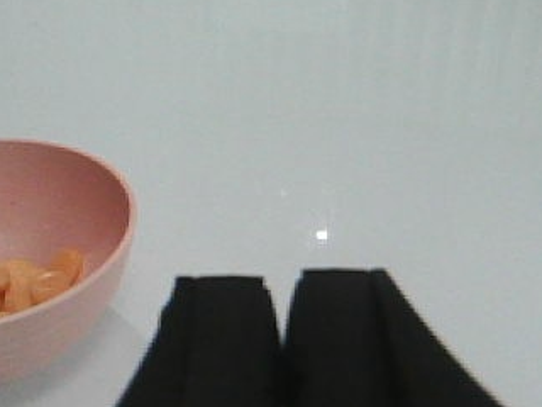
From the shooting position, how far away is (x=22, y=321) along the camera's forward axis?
298mm

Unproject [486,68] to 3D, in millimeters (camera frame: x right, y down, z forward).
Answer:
(164, -102, 628)

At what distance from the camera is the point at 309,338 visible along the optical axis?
10.5 cm

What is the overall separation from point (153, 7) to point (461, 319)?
428mm

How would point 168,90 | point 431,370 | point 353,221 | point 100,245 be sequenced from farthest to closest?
1. point 168,90
2. point 353,221
3. point 100,245
4. point 431,370

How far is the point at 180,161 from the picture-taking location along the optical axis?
0.495 metres

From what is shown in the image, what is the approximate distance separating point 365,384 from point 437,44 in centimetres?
60.0

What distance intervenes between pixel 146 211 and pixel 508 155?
0.229 meters

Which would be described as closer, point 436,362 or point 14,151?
point 436,362

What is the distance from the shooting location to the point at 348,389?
0.097 meters

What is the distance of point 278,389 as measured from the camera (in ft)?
0.321

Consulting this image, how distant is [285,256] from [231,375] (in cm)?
32.8

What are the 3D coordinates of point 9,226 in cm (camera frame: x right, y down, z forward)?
(-12.3, 1.0, 39.4)

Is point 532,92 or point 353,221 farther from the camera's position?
point 532,92

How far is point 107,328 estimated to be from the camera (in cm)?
37.5

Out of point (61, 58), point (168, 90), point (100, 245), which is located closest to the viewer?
point (100, 245)

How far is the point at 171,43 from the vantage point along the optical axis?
64.1cm

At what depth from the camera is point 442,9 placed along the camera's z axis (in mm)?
732

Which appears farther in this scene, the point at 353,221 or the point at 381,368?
the point at 353,221

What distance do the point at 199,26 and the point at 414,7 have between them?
19.9 cm

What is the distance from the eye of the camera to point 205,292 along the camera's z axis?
0.114m

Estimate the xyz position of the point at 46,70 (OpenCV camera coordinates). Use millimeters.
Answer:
(-161, -95, 591)

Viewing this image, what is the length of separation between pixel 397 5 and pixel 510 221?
33.2 cm
